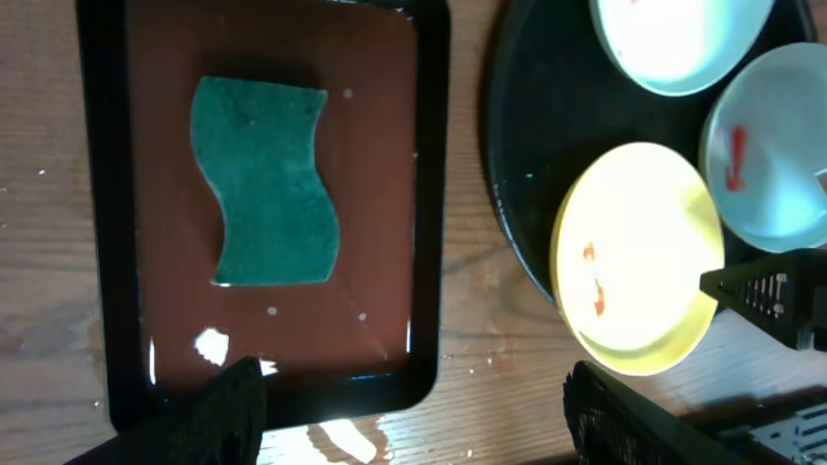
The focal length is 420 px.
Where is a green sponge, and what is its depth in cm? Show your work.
Location: (266, 181)
Endpoints: (256, 80), (274, 284)
Apparent size = √((274 − 256)² + (284 − 80)²) = 205 px
Real size ≈ 11.8 cm
Distance = focal length × real size / apparent size = 420 × 11.8 / 205 = 24.2 cm
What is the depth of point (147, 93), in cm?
23.6
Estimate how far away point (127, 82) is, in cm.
23.2
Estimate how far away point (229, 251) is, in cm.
24.3
